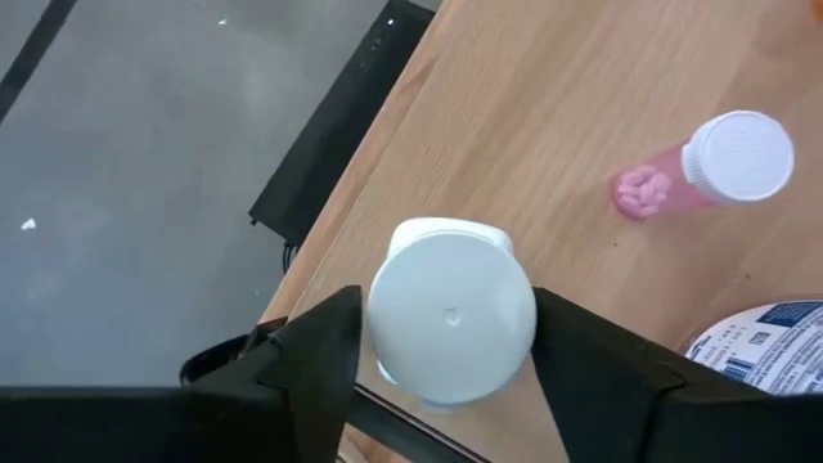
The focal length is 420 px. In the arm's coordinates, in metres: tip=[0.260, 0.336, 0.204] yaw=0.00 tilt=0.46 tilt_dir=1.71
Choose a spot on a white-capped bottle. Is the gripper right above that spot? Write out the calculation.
White-capped bottle: at (450, 323)
Spot straight below the gripper: (452, 307)
Offset right in the picture ≈ -0.001 m
Offset up in the picture ≈ -0.002 m
Picture right, in the arm's axes = (cos(yaw), sin(yaw)) = (cos(0.00), sin(0.00)) = (1.000, 0.000)
Picture up, in the arm's axes = (-sin(yaw), cos(yaw)) = (0.000, 1.000)
Move = offset right * picture right + offset up * picture up = -0.001 * (1.000, 0.000) + (-0.002) * (0.000, 1.000) = (-0.001, -0.002) m
Target = tip + move = (0.260, 0.336) + (-0.001, -0.002) = (0.259, 0.334) m
Distance to move = sqrt((-0.001)^2 + (-0.002)^2) = 0.002 m
Lined up (within 0.02 m)? 0.002 < 0.02, so yes
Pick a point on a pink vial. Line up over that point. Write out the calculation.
Pink vial: at (701, 169)
Spot straight below the gripper: (452, 307)
Offset right in the picture ≈ 0.071 m
Offset up in the picture ≈ 0.038 m
Picture right, in the arm's axes = (cos(yaw), sin(yaw)) = (cos(0.00), sin(0.00)) = (1.000, 0.000)
Picture up, in the arm's axes = (-sin(yaw), cos(yaw)) = (0.000, 1.000)
Move = offset right * picture right + offset up * picture up = 0.071 * (1.000, 0.000) + 0.038 * (0.000, 1.000) = (0.071, 0.038) m
Target = tip + move = (0.260, 0.336) + (0.071, 0.038) = (0.331, 0.374) m
Distance to move = sqrt(0.071^2 + 0.038^2) = 0.081 m
Lined up before the move (within 0.02 m)? 0.081 >= 0.02, so no
